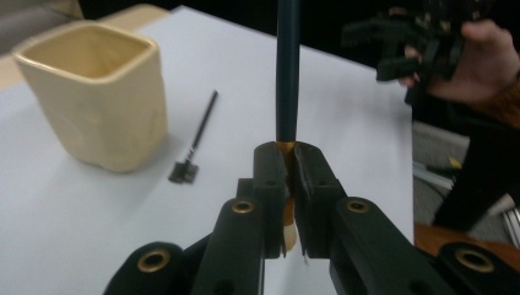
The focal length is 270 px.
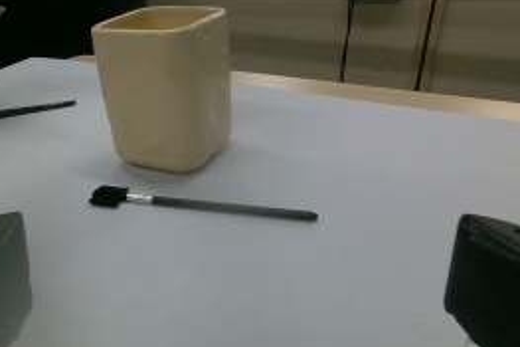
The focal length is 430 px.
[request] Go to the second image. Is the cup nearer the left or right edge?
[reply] left
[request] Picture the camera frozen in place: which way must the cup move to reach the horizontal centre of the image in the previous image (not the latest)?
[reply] right
